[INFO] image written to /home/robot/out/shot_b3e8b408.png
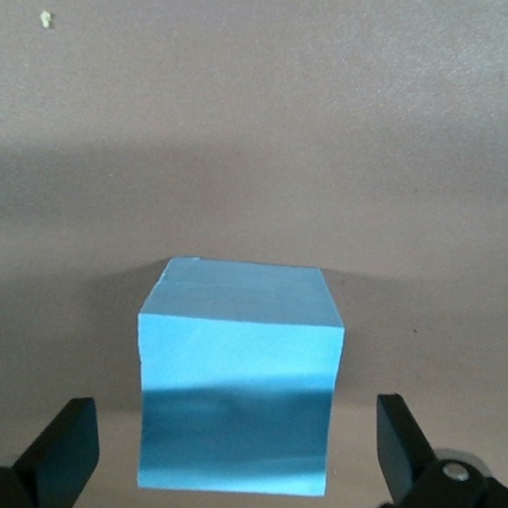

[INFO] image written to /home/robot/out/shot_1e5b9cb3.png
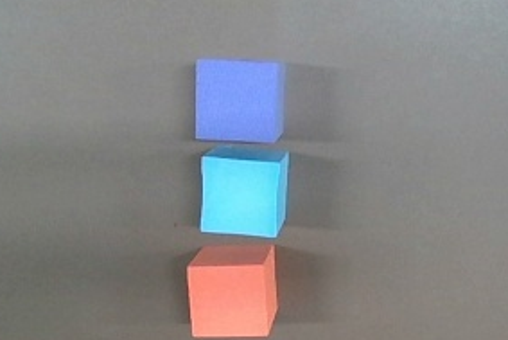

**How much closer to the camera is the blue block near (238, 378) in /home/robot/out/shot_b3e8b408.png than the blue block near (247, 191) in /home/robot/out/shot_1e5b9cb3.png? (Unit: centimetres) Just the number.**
40.3

